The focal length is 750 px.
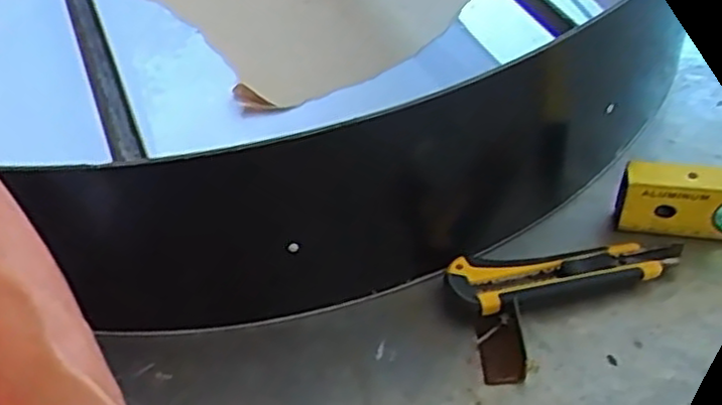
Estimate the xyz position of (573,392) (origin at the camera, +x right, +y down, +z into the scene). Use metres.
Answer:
(0.128, 0.114, 0.453)

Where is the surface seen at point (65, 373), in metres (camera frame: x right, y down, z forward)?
(-0.119, 0.069, 0.303)

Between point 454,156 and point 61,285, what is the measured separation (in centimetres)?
27.9

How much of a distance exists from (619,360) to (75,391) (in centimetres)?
32.0

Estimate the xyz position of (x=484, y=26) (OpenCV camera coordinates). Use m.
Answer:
(0.140, -0.199, 0.851)

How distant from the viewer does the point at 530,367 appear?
18.46 inches

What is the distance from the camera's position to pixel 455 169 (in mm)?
529

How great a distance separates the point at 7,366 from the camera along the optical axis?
29.6 centimetres

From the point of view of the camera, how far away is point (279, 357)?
48.3 centimetres

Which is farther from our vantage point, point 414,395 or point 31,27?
point 31,27

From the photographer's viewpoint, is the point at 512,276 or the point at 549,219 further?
the point at 549,219

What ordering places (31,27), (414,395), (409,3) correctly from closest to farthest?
(414,395), (409,3), (31,27)

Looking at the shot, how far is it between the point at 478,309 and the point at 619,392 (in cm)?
9.8

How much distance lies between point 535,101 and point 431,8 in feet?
1.22

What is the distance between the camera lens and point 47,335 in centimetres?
30.4

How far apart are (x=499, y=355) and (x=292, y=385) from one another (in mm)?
131

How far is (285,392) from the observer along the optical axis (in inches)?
18.44

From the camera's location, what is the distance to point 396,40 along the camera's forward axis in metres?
0.98

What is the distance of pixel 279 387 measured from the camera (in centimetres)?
47.1

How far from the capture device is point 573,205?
566 mm

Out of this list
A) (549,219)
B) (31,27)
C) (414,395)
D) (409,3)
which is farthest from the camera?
(31,27)

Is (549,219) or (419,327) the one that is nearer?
(419,327)

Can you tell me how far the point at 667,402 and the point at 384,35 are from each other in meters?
0.66
